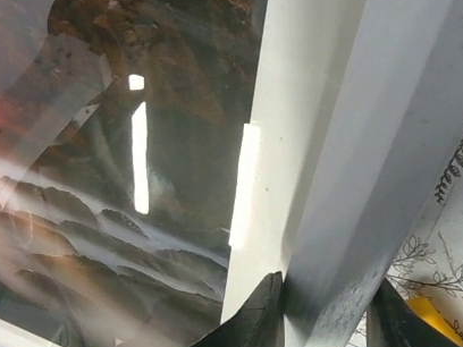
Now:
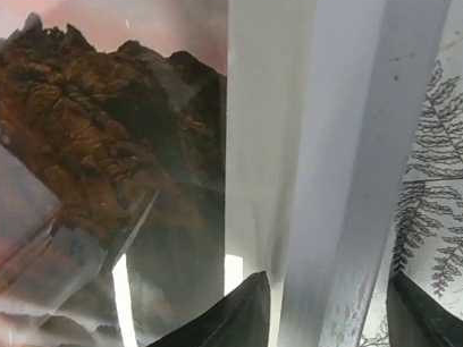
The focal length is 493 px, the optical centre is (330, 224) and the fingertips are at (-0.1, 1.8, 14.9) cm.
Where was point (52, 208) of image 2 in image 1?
[59, 70]
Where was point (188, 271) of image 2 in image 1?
[203, 168]
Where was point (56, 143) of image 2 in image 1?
out of view
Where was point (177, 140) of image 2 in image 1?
[206, 11]
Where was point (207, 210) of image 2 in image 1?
[230, 103]
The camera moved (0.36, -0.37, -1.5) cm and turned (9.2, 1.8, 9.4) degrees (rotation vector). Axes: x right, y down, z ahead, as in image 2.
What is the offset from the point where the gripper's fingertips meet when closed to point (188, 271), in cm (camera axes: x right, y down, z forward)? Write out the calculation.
Same point in image 1: (203, 168)
Lens distortion: small
With the camera's turn undone = (203, 168) rotated by (-9.2, -1.8, -9.4) degrees = (186, 270)
Parallax in x = 186 - 188 = -2 px, too small to triangulate
Estimated depth ≈ 16.0 cm
Right of the camera = (x - centre x) × depth / focal length = (188 - 330) × 16.0 / 493 = -4.6 cm
Down from the camera = (y - centre y) × depth / focal length = (271 - 224) × 16.0 / 493 = 1.5 cm
Offset = (right, down, depth) - fingertips = (-4.6, 1.5, 16.0) - (-0.1, 1.8, 14.9) = (-4.5, -0.3, 1.1) cm
If I closed now, would that point be between the fingertips? maybe
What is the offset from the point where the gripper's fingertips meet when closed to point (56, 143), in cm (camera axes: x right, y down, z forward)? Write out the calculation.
Same point in image 1: out of view, so can't triangulate
Estimated depth ≈ 13.9 cm
Right of the camera = (x - centre x) × depth / focal length = (56 - 330) × 13.9 / 493 = -7.7 cm
Down from the camera = (y - centre y) × depth / focal length = (143 - 224) × 13.9 / 493 = -2.3 cm
Offset = (right, down, depth) - fingertips = (-7.7, -2.3, 13.9) - (-0.1, 1.8, 14.9) = (-7.6, -4.1, -1.0) cm
If I closed now, would that point be between the fingertips? no
